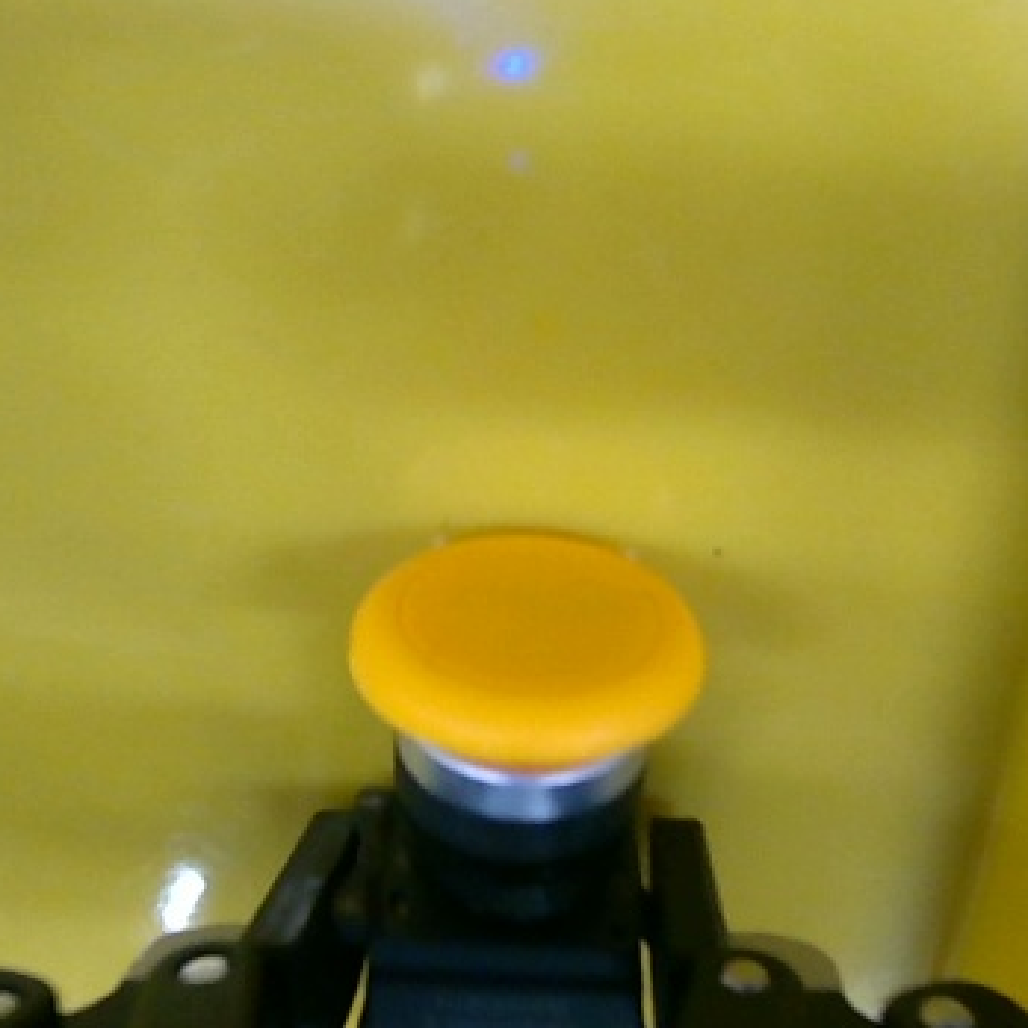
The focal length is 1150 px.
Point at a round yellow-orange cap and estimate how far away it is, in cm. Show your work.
Pixel: (539, 654)
Opposite edges: (350, 651), (701, 651)
Span in pixels = 701 - 350 = 351 px
Actual span ≈ 3.8 cm
Distance = focal length × actual span / span in pixels = 1150 × 3.8 / 351 = 12.5 cm
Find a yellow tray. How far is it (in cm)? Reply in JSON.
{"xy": [931, 199], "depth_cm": 12.7}
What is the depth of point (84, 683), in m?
0.148
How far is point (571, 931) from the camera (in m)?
0.132
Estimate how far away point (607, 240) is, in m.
0.128
